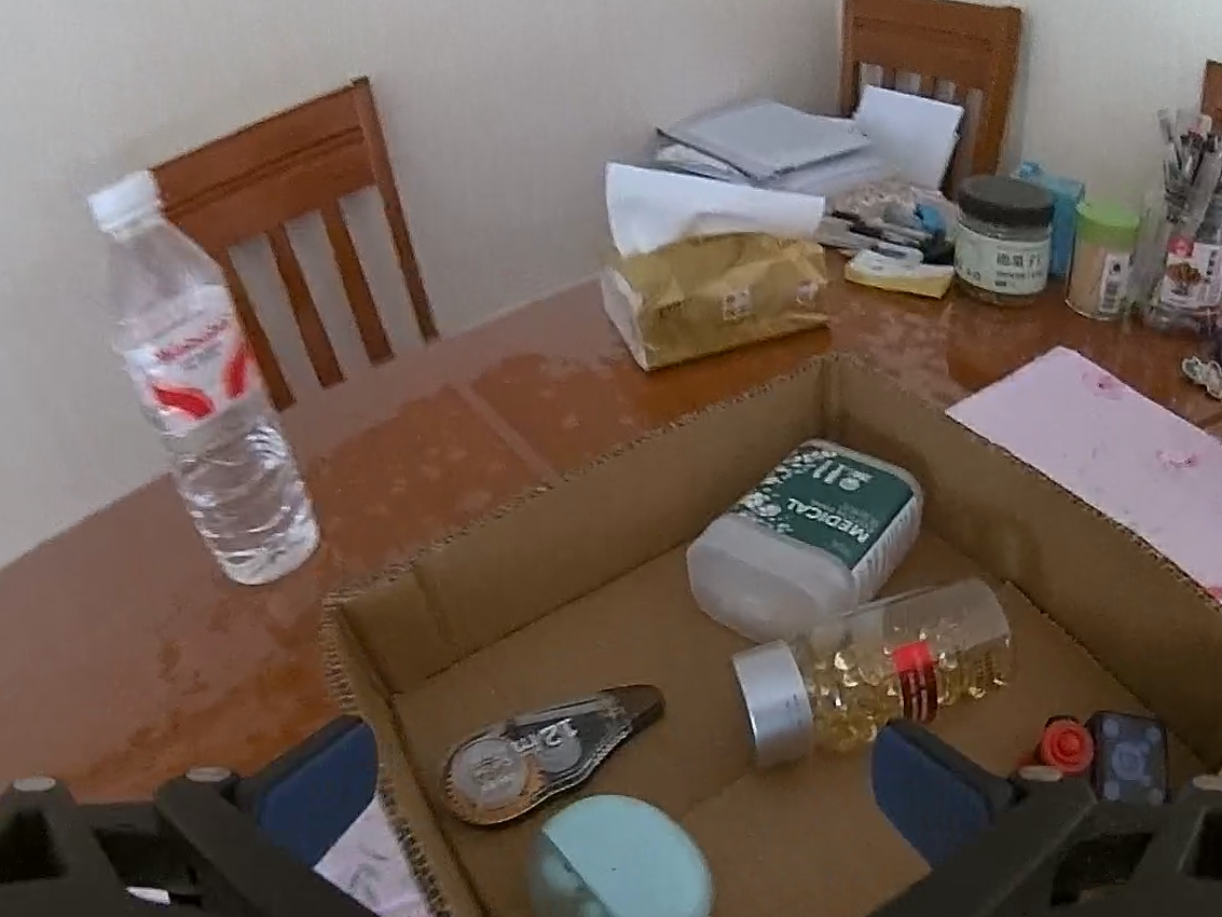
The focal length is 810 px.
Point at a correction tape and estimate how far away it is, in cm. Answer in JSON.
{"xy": [548, 760], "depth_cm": 27.2}
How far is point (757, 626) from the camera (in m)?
0.30
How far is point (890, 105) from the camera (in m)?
1.18
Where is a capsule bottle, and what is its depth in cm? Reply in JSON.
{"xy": [883, 669], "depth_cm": 23.7}
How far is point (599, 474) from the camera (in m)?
0.32
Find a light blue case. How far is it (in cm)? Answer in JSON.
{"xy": [623, 874], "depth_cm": 21.8}
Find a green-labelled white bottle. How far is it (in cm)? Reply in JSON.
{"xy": [807, 530], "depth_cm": 29.0}
